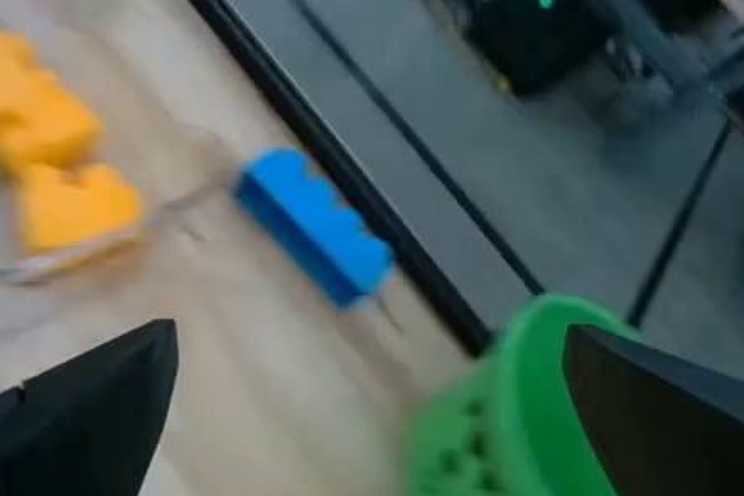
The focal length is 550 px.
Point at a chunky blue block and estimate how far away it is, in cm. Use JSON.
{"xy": [291, 199], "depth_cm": 40.6}
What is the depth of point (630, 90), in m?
3.277
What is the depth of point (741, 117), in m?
3.689
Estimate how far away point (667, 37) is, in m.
2.609
